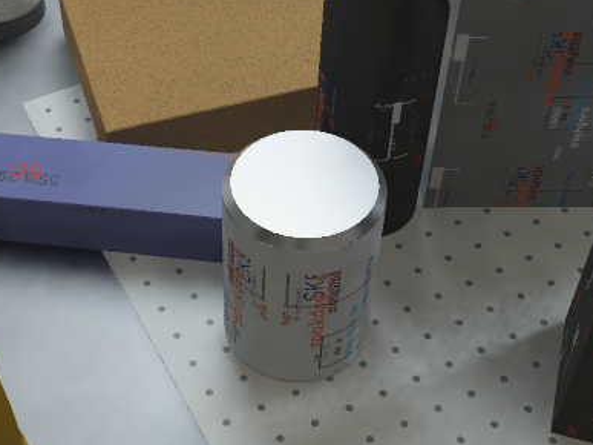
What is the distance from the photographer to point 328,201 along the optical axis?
19.60 inches

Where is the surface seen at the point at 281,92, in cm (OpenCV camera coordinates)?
(-0.9, -7.5, 64.7)

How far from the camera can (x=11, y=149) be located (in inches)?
24.14

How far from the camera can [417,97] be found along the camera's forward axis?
1.830ft

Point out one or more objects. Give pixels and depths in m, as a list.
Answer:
- box (92, 195): 0.593 m
- can (301, 252): 0.485 m
- bottle (388, 23): 0.521 m

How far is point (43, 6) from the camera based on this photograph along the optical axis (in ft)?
2.457

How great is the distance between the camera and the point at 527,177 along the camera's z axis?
0.630 meters

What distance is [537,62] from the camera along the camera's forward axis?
0.567m

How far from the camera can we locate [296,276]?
1.632 feet

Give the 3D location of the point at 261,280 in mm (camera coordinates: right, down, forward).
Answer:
(-16, 26, 507)

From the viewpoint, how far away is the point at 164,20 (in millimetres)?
687
